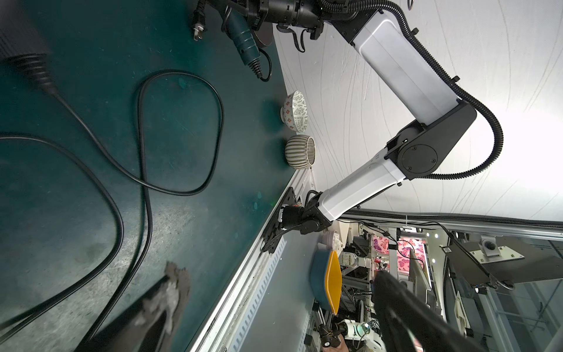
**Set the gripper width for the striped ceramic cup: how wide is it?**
3.8 inches

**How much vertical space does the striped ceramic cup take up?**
2.9 inches

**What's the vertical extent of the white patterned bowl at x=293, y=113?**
2.2 inches

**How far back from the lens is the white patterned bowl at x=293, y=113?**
21.7 inches

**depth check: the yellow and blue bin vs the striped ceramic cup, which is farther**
the yellow and blue bin

